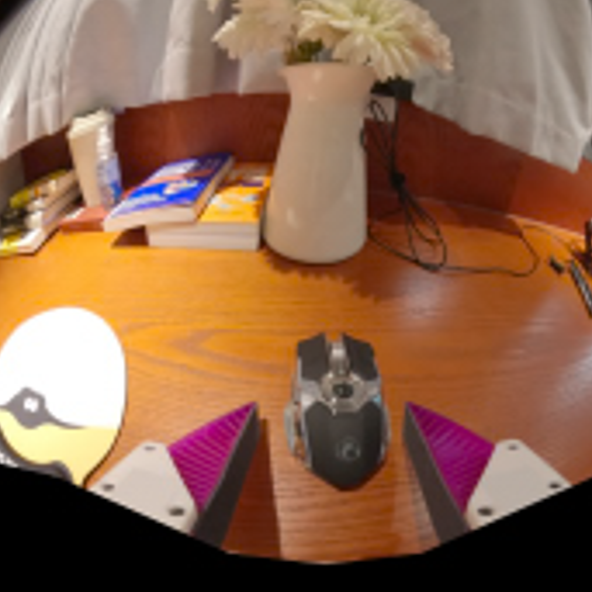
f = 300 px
Measured from the camera, the spot at <112, 448> is 0.176 m away.
Weighing the spot at <403, 230> against the spot at <337, 119> for camera distance, the nearer is the spot at <337, 119>.
The spot at <143, 174> and the spot at <361, 444> differ in depth, and the closer of them is the spot at <361, 444>.
Of the spot at <299, 347> and the spot at <136, 202>, the shallower in depth is the spot at <299, 347>.
The distance separating the spot at <337, 119> and the spot at <361, 444> is roughly 0.279 m.
